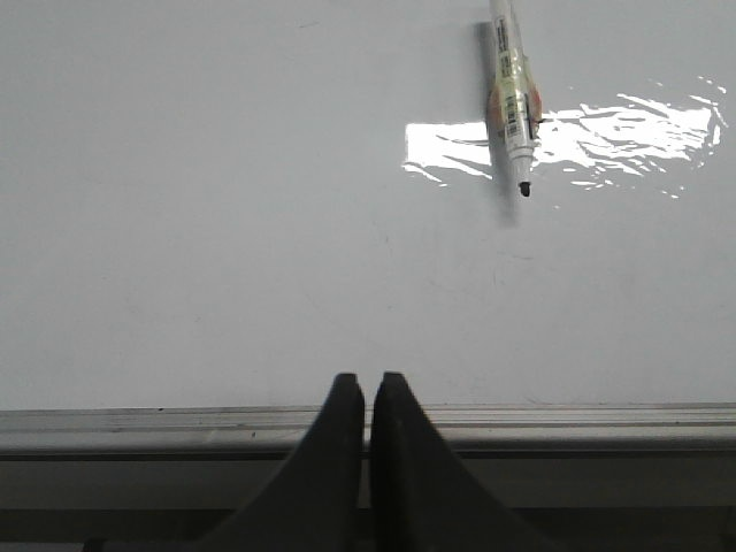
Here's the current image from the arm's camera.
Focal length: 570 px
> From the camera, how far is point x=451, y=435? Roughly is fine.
11 in
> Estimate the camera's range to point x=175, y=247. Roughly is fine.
13 in
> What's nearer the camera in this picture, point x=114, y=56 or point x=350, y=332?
point x=350, y=332
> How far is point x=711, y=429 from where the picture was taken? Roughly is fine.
11 in
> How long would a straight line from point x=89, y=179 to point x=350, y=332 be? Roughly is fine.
7 in
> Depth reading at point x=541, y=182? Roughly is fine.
13 in
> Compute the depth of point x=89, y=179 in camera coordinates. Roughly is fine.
13 in
